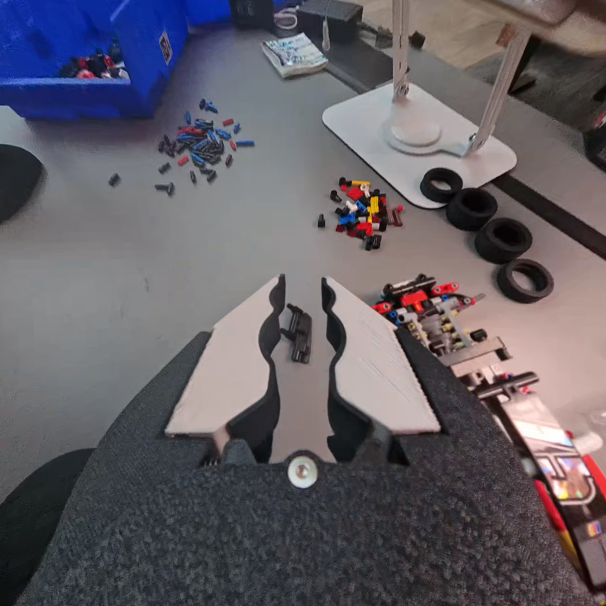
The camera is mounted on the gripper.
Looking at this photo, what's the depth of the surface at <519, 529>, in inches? 1.8
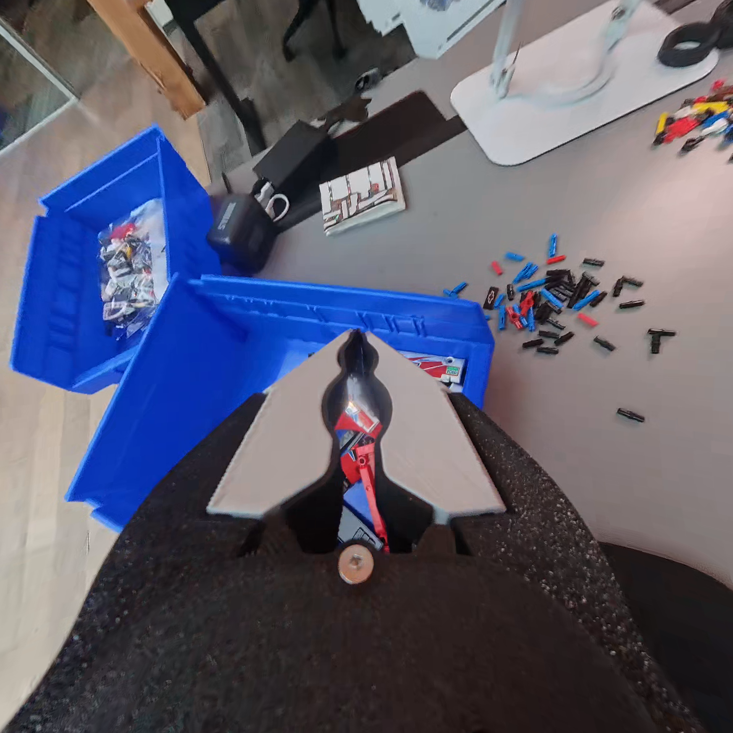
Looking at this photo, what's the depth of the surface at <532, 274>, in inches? 11.6
